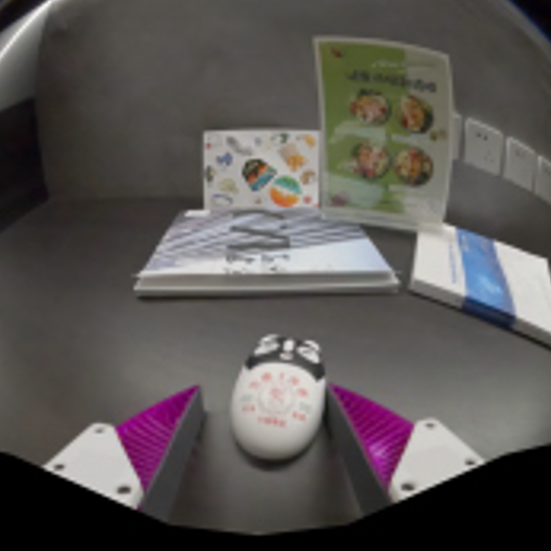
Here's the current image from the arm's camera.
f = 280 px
<question>The point at [323, 428] to the point at [122, 412], how far in millimetres?</question>
<answer>The estimated distance from the point at [122, 412] to the point at [323, 428] is 153 mm.</answer>
<question>Need to know if the point at [97, 265] is further from the camera than the point at [103, 469]. (yes/no)</question>
<answer>Yes.</answer>
<question>how far is it the point at [329, 135] to the point at [409, 205]
(Unit: millimetres)</question>
<answer>Going straight from the point at [329, 135] to the point at [409, 205] covers 168 mm.</answer>
